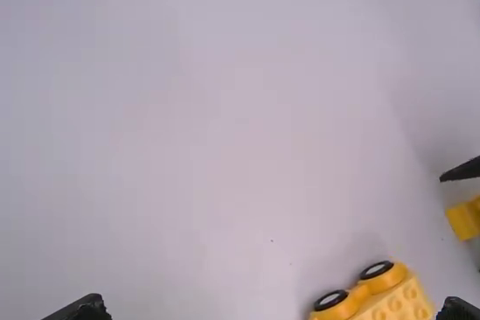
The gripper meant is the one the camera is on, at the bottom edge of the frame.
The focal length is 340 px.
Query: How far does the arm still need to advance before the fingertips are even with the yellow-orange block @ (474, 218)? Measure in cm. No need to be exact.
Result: 20 cm from the fingertips.
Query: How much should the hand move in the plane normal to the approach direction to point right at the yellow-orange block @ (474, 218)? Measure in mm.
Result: The sideways and vertical offset from the gripper's axis to the yellow-orange block @ (474, 218) is 188 mm to the right and 88 mm down.
